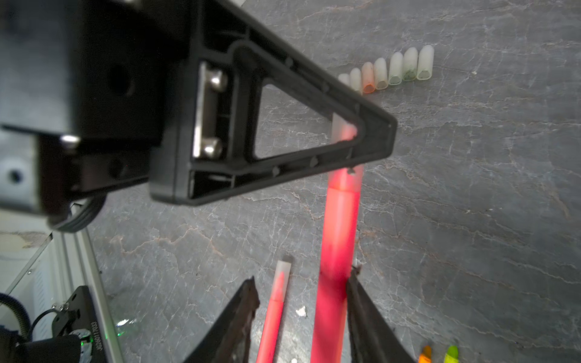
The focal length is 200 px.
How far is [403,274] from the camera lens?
0.603 ft

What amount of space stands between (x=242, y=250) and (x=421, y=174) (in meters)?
0.219

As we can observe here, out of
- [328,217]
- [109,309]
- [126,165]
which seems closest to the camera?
[126,165]

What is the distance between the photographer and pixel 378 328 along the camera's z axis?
0.200 ft

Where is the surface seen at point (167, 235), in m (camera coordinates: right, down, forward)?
(-0.202, 0.089, 0.316)

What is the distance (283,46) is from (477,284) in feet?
0.698

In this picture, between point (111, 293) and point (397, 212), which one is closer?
point (397, 212)

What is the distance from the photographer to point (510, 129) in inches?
7.54

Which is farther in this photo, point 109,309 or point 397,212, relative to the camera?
point 109,309

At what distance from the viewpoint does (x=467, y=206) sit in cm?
18.3

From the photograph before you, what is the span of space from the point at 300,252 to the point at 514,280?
0.581 ft

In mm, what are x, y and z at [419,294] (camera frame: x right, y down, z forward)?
(103, 96, 174)

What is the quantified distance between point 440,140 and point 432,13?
18.2cm

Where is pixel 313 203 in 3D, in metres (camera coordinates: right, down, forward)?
(0.018, 0.032, 0.242)

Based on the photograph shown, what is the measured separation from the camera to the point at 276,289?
21.0 centimetres

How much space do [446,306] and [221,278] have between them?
0.763 feet

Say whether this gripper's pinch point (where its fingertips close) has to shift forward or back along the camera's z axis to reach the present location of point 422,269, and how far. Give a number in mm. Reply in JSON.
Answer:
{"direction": "forward", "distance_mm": 86}

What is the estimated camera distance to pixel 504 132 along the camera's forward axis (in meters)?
0.192

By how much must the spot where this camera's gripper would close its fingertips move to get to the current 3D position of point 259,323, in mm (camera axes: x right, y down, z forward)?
(-39, 98, 123)

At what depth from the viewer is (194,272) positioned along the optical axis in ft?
0.894

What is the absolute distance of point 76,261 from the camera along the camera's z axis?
0.375m

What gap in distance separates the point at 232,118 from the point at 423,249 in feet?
0.635

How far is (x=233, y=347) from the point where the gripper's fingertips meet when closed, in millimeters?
31

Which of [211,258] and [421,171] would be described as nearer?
[421,171]

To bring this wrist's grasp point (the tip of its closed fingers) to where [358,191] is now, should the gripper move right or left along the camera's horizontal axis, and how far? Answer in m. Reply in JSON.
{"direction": "right", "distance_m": 0.028}

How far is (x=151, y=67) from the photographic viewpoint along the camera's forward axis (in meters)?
0.061

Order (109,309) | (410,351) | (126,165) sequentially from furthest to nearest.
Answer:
(109,309)
(410,351)
(126,165)
